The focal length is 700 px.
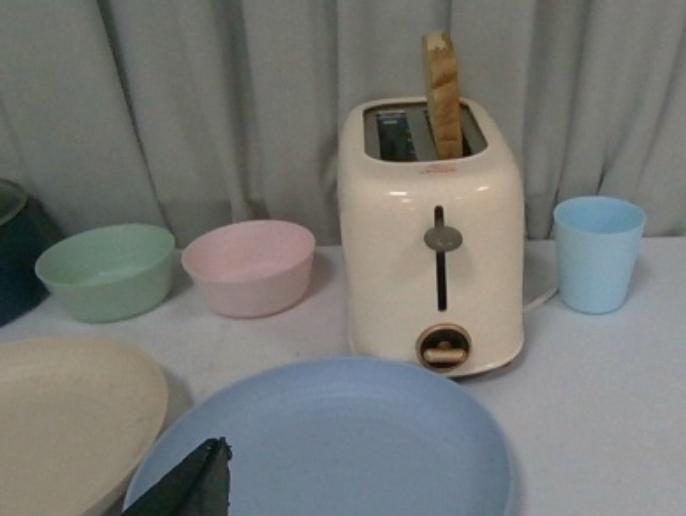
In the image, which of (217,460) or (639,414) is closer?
(217,460)

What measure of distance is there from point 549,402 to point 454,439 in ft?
0.278

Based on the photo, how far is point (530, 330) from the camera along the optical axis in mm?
579

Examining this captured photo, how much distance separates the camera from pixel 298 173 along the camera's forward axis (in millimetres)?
681

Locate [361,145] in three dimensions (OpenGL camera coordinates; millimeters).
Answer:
(15, 84, -529)

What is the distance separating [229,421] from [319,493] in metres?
0.089

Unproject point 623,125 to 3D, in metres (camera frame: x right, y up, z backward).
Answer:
(0.259, 0.122, -0.625)

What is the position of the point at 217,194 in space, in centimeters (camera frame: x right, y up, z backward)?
(-12.1, 6.1, -70.9)

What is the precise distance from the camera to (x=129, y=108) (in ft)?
2.231

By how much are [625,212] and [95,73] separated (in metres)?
0.482

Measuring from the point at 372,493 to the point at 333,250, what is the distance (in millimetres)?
331

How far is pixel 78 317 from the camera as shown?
650mm

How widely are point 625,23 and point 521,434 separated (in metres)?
0.355

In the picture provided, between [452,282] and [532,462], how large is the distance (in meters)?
0.132

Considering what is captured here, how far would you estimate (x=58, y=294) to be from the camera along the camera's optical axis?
633 millimetres

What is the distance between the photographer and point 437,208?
18.06 inches

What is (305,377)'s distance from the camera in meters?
0.517

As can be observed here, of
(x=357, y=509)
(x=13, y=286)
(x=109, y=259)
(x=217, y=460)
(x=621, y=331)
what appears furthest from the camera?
(x=109, y=259)

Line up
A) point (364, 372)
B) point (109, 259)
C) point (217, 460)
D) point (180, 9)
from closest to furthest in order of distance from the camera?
point (217, 460), point (364, 372), point (180, 9), point (109, 259)

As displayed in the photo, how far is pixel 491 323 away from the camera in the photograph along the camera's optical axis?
0.499m

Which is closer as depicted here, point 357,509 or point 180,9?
point 357,509

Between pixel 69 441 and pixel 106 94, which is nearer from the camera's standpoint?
pixel 69 441

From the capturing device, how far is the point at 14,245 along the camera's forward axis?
0.656 meters
